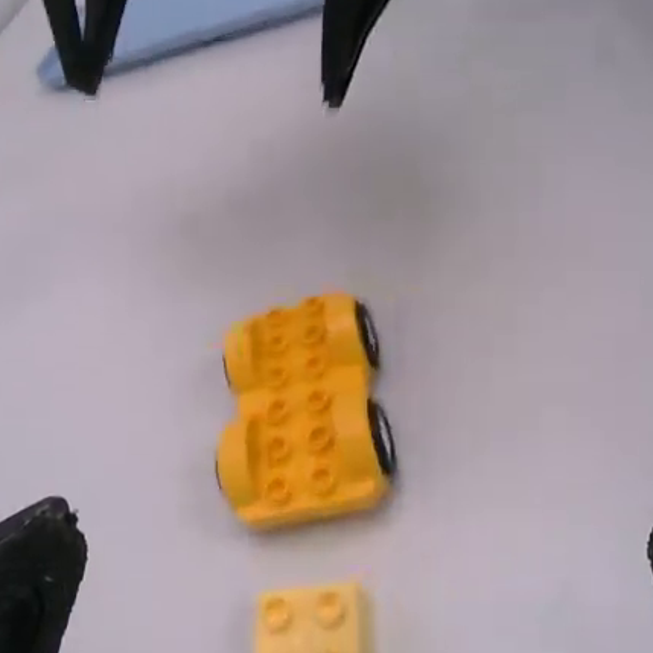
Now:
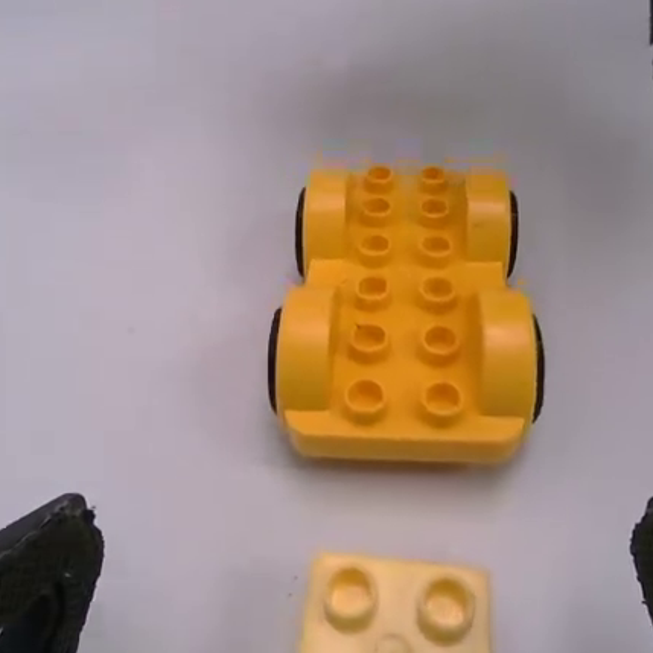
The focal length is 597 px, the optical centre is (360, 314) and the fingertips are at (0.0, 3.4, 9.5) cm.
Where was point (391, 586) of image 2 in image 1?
[298, 603]
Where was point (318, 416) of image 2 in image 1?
[253, 507]
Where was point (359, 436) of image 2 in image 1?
[279, 514]
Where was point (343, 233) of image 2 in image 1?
[253, 371]
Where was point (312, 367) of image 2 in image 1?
[241, 479]
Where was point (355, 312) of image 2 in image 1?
[269, 429]
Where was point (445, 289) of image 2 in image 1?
[319, 397]
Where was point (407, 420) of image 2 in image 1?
[306, 497]
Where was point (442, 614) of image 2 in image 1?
[328, 612]
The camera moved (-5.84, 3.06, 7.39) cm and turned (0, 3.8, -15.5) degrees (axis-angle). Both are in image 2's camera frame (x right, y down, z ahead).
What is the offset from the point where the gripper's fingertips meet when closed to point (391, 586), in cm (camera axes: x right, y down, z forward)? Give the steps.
In image 1: (298, 603)
Lens distortion: small
With the camera's turn undone = (298, 603) rotated by (0, -3.8, 15.5) degrees = (182, 574)
Shift in x = 182 - 391 = -209 px
Pixels from centre = 182 - 360 = -178 px
Depth = (focal length × move right - pixels from centre × move ahead) / shift = (597 × (-5.84) - (-178) × 7.39) / (-209) = (-3486.48 - (-1315.42)) / (-209) = -2171.06 / (-209) = 10.4 cm
Right of the camera = (x - centre x) × depth / focal length = (391 - 360) × 10.4 / 597 = 0.5 cm
Down from the camera = (y - centre y) × depth / focal length = (586 - 314) × 10.4 / 597 = 4.7 cm
From the fingertips = (right, down, depth) - fingertips = (0.5, 4.7, 10.4) - (0.0, 3.4, 9.5) = (0.5, 1.3, 0.9) cm
If I closed now, would that point be between the fingertips? maybe
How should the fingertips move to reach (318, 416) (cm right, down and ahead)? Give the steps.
In image 1: (253, 507)
Lens distortion: small
With the camera's turn undone = (253, 507) rotated by (0, -3.8, 15.5) degrees = (163, 469)
Shift in x = 163 - 318 = -155 px
Pixels from centre = 163 - 360 = -197 px
Depth = (focal length × move right - pixels from centre × move ahead) / shift = (597 × (-5.84) - (-197) × 7.39) / (-155) = (-3486.48 - (-1455.83)) / (-155) = -2030.65 / (-155) = 13.1 cm
Right of the camera = (x - centre x) × depth / focal length = (318 - 360) × 13.1 / 597 = -0.9 cm
Down from the camera = (y - centre y) × depth / focal length = (416 - 314) × 13.1 / 597 = 2.2 cm
From the fingertips = (right, down, depth) - fingertips = (-0.9, 2.2, 13.1) - (0.0, 3.4, 9.5) = (-0.9, -1.2, 3.6) cm
If I closed now, would that point be between the fingertips? no
